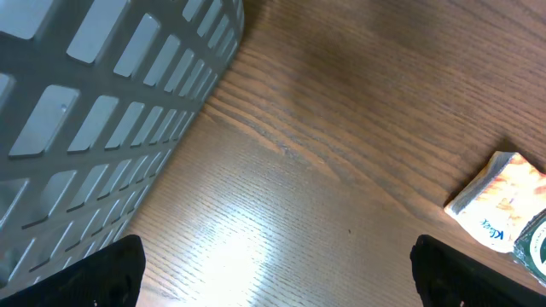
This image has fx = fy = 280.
Check whether the crinkled snack bag @ (501, 200) lies right of the TCP.
[A] No
[B] Yes
Answer:
[B]
Is the grey slatted basket @ (114, 63) beyond where the jaws end up after a 10 centimeters advance along their pointing direction?
[A] No
[B] Yes
Answer:
[A]
Check the wrist cam and decide if the hand goes up or down to aim at the grey slatted basket @ (114, 63).
[A] up
[B] down
Answer:
[A]
